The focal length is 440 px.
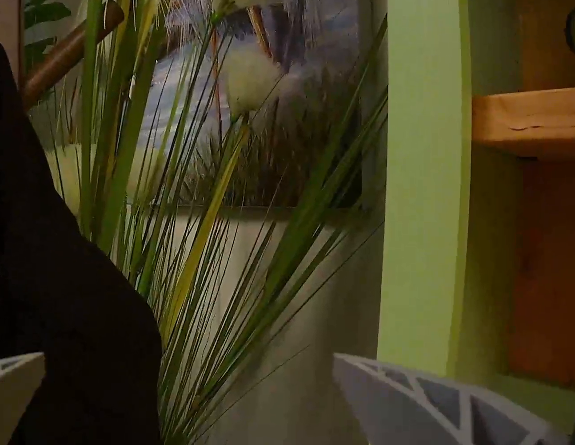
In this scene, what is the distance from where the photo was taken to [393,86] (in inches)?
12.18

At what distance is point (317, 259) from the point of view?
2.105ft

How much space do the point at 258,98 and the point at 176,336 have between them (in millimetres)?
407

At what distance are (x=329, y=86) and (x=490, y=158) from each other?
32.7cm

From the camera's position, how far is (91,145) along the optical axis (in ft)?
1.489

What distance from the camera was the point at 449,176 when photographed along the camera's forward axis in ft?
0.945

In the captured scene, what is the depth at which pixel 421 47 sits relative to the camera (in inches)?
11.63

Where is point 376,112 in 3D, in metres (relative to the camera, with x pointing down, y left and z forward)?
(-0.147, -0.122, 0.608)

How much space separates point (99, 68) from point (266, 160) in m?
0.364

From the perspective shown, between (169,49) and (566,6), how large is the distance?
72.4 centimetres

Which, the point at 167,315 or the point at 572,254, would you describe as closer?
the point at 572,254

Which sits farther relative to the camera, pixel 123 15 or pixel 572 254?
pixel 572 254

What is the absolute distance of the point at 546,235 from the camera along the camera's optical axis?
1.675 ft

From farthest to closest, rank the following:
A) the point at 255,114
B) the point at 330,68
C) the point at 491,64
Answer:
1. the point at 255,114
2. the point at 330,68
3. the point at 491,64

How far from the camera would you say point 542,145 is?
304mm

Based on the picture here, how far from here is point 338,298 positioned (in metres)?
0.712

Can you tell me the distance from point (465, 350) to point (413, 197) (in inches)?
6.35

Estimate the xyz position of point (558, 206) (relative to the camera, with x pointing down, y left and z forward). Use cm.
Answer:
(-1.9, -30.4, 50.2)

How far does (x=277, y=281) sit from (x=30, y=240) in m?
0.425

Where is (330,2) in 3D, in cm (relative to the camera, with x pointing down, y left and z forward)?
(-32.3, -6.9, 64.5)

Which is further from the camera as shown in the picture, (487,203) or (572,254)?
(572,254)

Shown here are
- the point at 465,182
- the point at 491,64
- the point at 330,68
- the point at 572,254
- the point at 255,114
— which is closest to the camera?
the point at 465,182

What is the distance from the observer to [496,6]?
41.5cm
